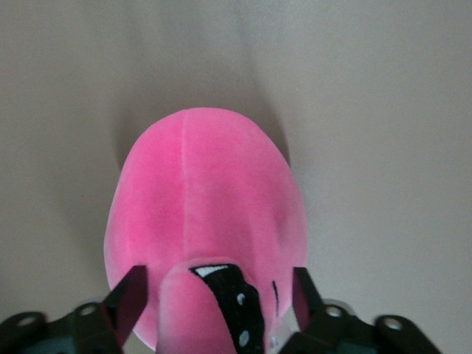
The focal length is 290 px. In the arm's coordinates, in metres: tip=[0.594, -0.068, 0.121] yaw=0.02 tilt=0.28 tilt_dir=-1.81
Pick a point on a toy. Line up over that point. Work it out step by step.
Toy: at (222, 296)
Spot straight below the gripper: (236, 201)
Gap right in the image ≈ 0.005 m (measured in the arm's xy plane; from this camera angle, the point appears left of the landing spot)
Gap up in the image ≈ 0.024 m (measured in the arm's xy plane; from this camera angle, the point appears below the landing spot)
Image right, in the arm's axes = (cos(yaw), sin(yaw)) = (cos(0.02), sin(0.02)) = (1.000, 0.020)
Image up, in the arm's axes = (-sin(yaw), cos(yaw)) = (-0.020, 1.000)
Move = gap right * image right + gap up * image up = 0.005 * (1.000, 0.020) + 0.024 * (-0.020, 1.000) = (0.005, 0.024) m
Target = tip + move = (0.594, -0.068) + (0.005, 0.024) = (0.599, -0.044) m
Distance to move = sqrt(0.005^2 + 0.024^2) = 0.025 m
Lined up before the move (within 0.02 m)? 0.025 >= 0.02, so no
